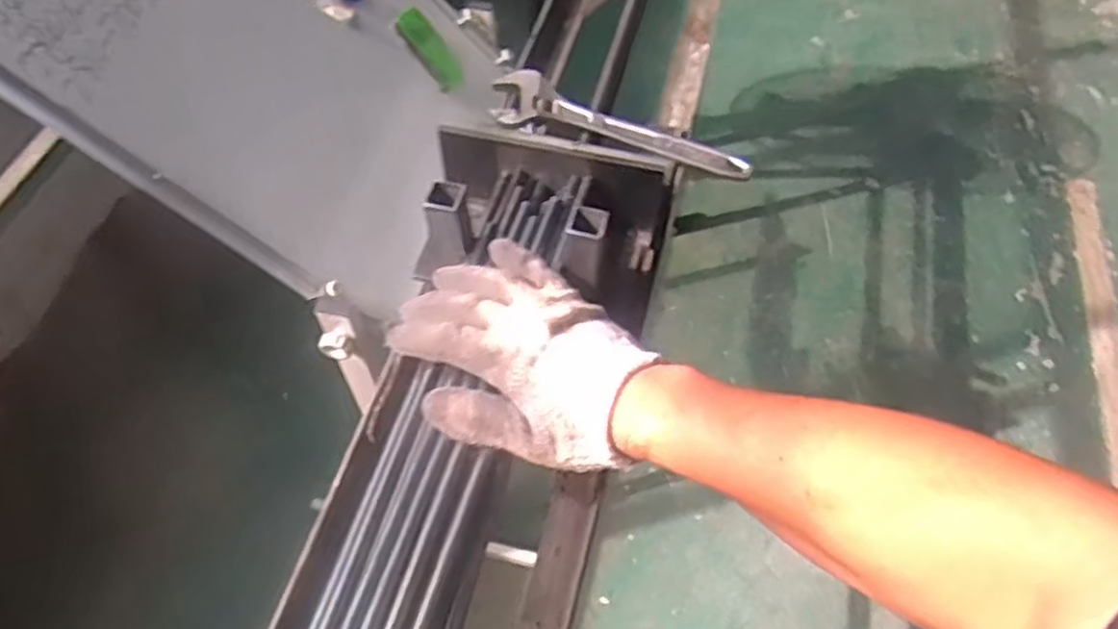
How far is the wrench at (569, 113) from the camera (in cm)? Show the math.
Edges: (494, 110), (753, 171)
Actual span parallel to the image plane ≈ 28.3 cm
Apparent span = √((753 - 494)² + (171 - 110)²) = 266 px
Focal length ≈ 770 px
Depth = focal length · actual span / apparent span = 770 · 28.3 / 266 = 81.9 cm
